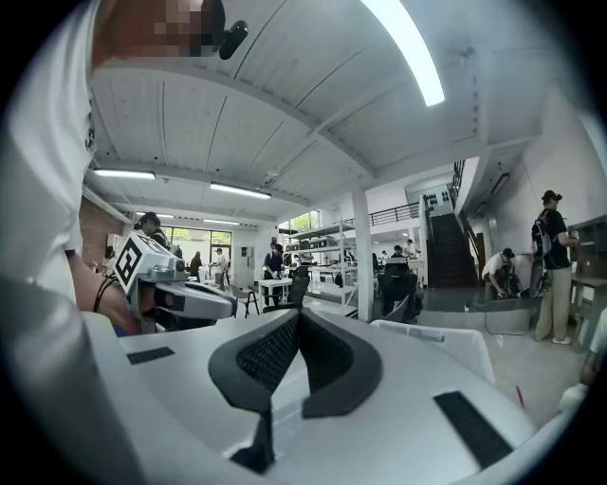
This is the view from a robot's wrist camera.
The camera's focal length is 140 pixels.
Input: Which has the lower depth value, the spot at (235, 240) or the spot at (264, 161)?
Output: spot at (264, 161)
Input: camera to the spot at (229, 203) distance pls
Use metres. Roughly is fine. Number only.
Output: 3.8
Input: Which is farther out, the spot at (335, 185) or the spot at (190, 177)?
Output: spot at (335, 185)
